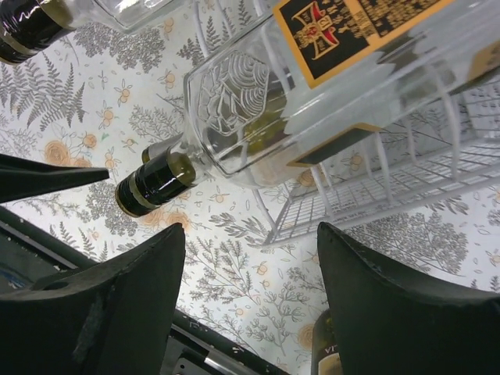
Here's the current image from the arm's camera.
1. Can you confirm the jaws are lined up with the labelled bottle at (312, 86) to within 0.03 m?
no
2. how much further forward from the jaw tips to the labelled bottle at (312, 86)
0.033 m
